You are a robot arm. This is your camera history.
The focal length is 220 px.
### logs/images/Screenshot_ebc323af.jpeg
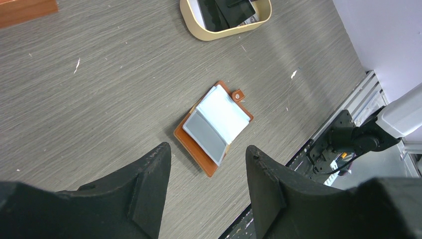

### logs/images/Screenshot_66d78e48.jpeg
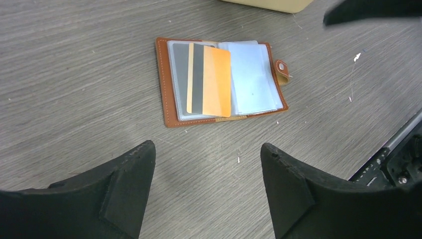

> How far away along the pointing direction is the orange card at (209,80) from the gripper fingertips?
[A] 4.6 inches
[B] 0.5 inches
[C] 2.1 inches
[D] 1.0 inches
[A] 4.6 inches
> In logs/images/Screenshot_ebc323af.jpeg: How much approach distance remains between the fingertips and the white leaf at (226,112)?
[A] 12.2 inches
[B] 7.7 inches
[B] 7.7 inches
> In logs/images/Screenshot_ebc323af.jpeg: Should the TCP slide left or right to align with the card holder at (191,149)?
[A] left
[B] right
[A] left
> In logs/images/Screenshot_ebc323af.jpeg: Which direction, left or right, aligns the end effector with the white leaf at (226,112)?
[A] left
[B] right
[B] right
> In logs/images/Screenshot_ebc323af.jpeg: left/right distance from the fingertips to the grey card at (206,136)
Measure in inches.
left 0.2 inches
